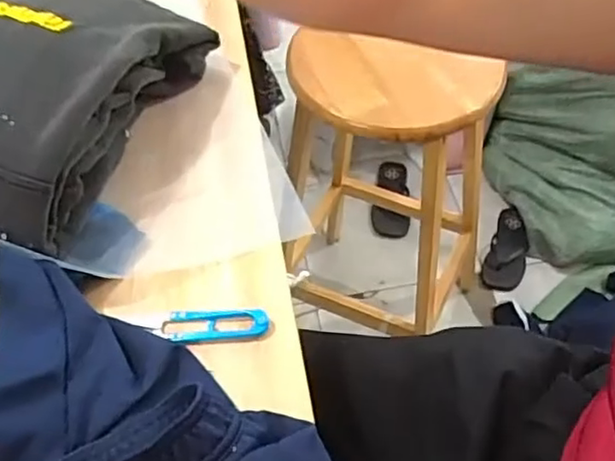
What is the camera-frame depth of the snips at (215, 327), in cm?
49.9
